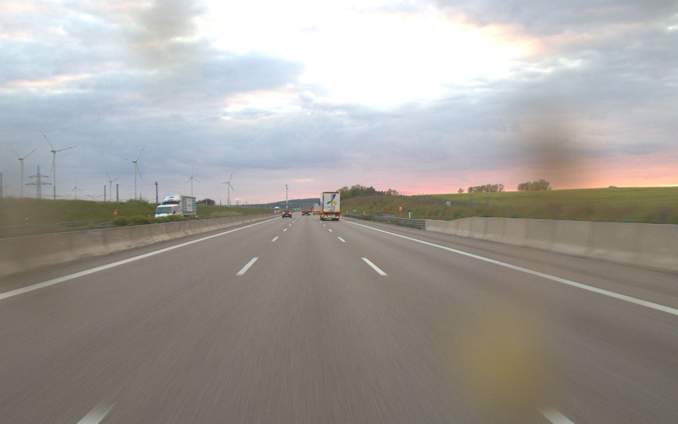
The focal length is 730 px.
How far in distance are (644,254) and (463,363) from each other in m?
15.1

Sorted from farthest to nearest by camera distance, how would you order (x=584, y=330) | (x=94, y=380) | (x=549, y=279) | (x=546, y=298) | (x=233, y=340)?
(x=549, y=279), (x=546, y=298), (x=584, y=330), (x=233, y=340), (x=94, y=380)

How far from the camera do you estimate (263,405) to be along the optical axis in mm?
5664

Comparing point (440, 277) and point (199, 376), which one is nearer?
point (199, 376)

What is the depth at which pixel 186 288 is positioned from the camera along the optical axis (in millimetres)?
13482

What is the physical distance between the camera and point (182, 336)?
8.39 meters

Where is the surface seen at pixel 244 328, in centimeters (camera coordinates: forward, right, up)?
(907, -119, -139)

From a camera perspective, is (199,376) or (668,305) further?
(668,305)

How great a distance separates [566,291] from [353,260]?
28.1ft

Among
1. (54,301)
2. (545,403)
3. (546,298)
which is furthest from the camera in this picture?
(546,298)

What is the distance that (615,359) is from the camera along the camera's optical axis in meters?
7.49

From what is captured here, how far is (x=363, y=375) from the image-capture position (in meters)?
6.60

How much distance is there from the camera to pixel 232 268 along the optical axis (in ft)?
59.6

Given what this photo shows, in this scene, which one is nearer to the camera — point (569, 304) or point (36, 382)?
point (36, 382)

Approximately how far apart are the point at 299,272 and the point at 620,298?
745 centimetres

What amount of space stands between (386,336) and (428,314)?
6.59ft

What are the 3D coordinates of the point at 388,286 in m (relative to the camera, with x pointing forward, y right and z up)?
(14.20, 0.97, -1.39)

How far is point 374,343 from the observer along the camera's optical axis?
8143 mm

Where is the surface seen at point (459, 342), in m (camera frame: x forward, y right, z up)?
(8.37, 1.38, -1.42)

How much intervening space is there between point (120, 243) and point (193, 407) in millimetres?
20436

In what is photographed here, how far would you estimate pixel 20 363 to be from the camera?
23.0 ft

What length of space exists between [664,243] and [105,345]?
1610cm

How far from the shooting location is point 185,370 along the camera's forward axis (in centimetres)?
670
